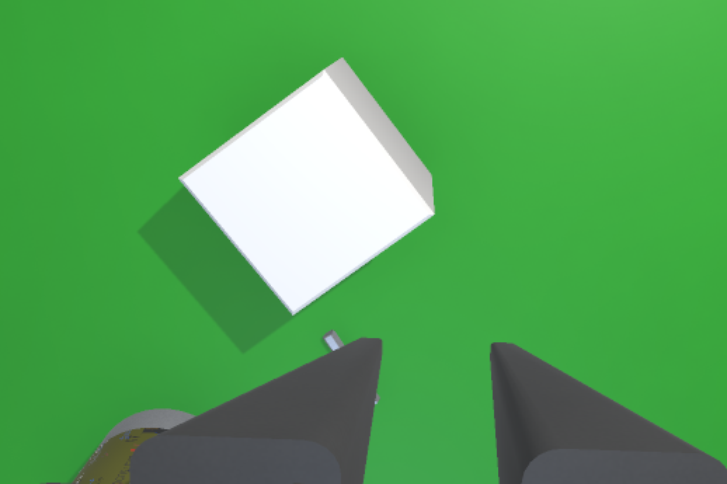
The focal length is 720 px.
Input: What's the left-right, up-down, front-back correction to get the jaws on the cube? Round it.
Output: Left 4 centimeters, up 2 centimeters, forward 9 centimeters
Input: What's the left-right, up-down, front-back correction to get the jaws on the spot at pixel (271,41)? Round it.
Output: Left 7 centimeters, up 6 centimeters, forward 15 centimeters
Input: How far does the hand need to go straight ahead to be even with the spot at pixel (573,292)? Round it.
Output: 15 centimeters
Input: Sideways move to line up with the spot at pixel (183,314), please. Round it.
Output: Left 11 centimeters
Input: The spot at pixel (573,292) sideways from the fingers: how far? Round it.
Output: Right 6 centimeters
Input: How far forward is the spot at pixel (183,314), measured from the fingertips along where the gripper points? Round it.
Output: 15 centimeters
